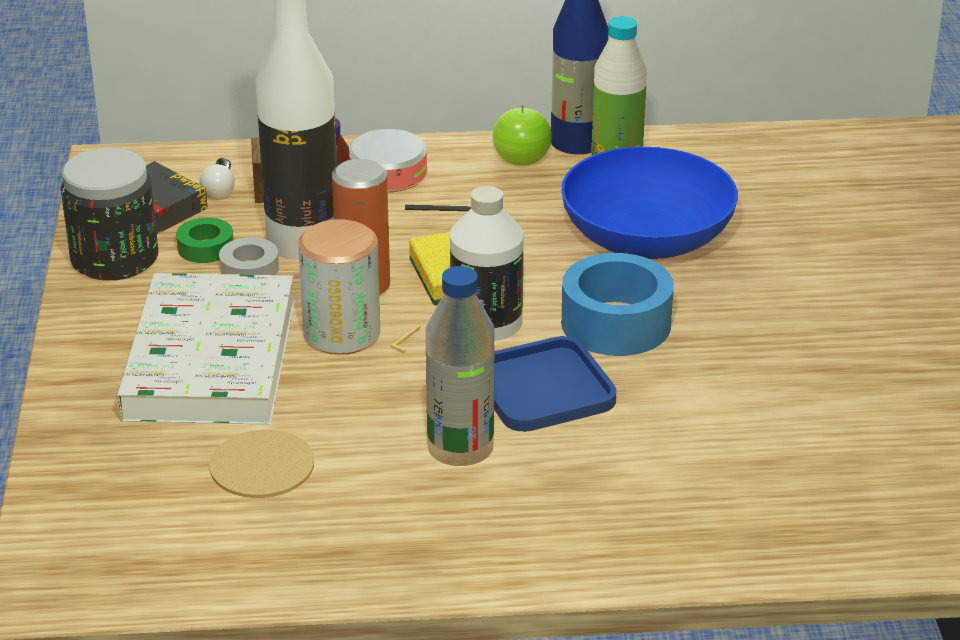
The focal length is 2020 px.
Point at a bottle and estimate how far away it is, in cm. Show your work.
Location: (619, 90)
Edges: (617, 148), (622, 16)
Size in pixels = √((622 - 617)² + (148 - 16)²) = 132 px
Real size ≈ 14.2 cm
Depth = focal length · real size / size in pixels = 2020 · 14.2 / 132 = 217.3 cm
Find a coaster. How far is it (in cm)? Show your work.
Location: (261, 463)
Edges: (210, 467), (313, 460)
Size in pixels = √((313 - 210)² + (467 - 460)²) = 103 px
Real size ≈ 9.0 cm
Depth = focal length · real size / size in pixels = 2020 · 9.0 / 103 = 176.5 cm
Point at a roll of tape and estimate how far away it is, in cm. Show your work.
Location: (206, 232)
Edges: (177, 240), (232, 240)
Size in pixels = 232 - 177 = 55 px
Real size ≈ 5.6 cm
Depth = focal length · real size / size in pixels = 2020 · 5.6 / 55 = 205.7 cm
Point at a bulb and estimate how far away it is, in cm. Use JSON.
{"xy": [218, 179], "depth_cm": 212.7}
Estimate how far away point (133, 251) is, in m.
2.01
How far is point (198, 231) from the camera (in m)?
2.08
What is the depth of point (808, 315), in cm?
197.3
